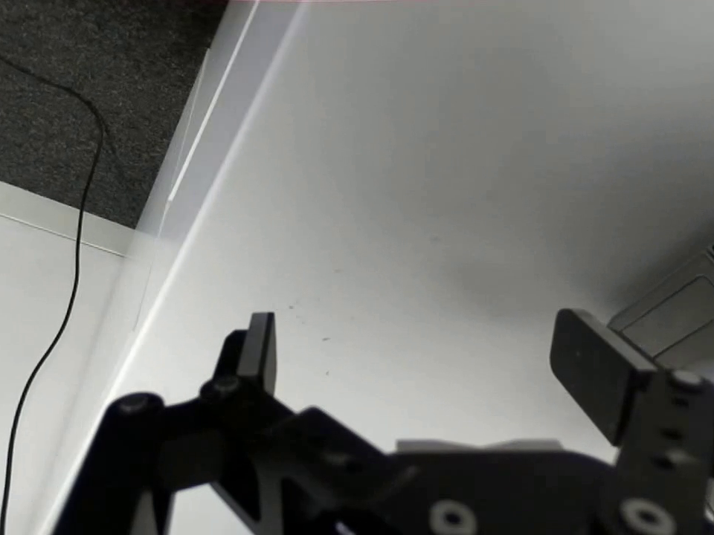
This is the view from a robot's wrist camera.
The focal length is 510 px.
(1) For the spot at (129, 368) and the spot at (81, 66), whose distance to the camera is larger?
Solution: the spot at (81, 66)
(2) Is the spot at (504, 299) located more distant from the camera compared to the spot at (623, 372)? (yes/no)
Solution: yes
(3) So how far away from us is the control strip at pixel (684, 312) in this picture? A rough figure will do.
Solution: 32 centimeters
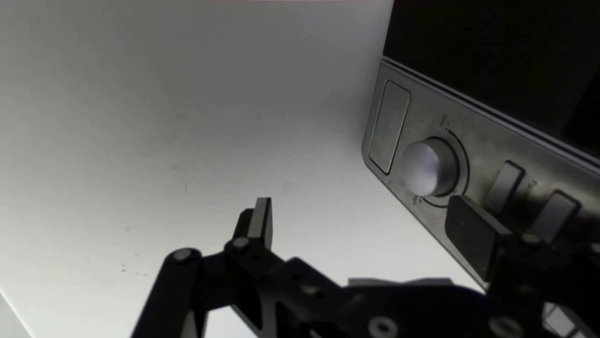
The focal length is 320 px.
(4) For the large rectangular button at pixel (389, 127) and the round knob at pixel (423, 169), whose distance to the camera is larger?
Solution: the large rectangular button
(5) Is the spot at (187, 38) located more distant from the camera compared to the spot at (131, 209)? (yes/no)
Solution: no
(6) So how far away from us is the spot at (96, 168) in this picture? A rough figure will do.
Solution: 20 centimeters
